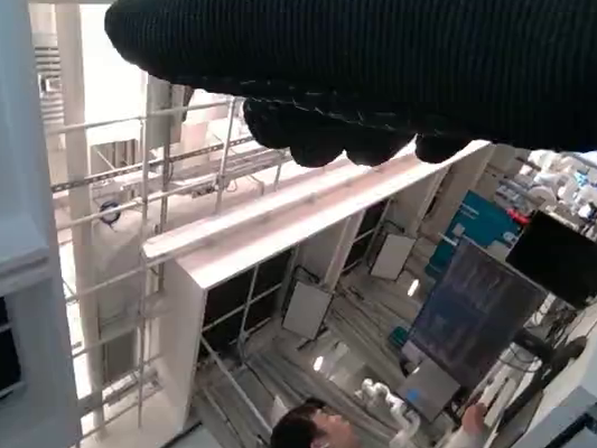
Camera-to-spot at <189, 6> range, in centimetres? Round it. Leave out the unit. 7
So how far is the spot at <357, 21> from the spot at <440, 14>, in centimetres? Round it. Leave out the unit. 1
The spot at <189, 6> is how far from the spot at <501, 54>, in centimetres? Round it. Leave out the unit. 5
